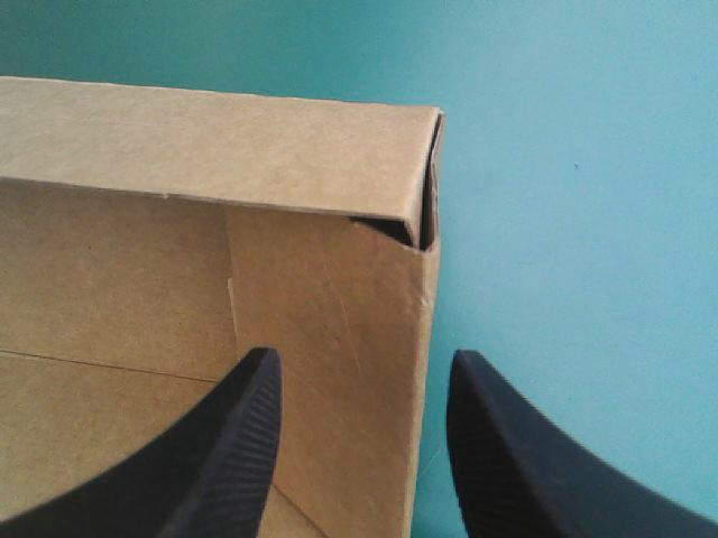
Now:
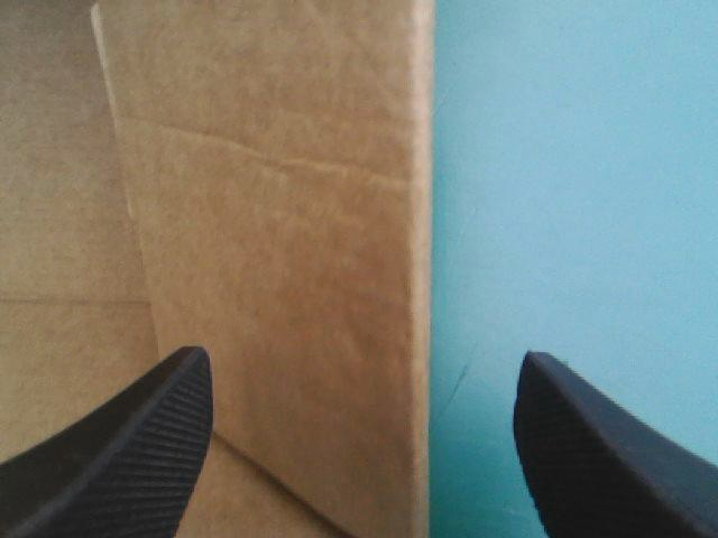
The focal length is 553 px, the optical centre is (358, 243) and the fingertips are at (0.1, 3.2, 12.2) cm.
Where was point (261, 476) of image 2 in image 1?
[309, 526]
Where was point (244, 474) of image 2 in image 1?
[298, 524]
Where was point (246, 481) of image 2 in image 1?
[300, 529]
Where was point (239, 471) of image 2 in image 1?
[296, 521]
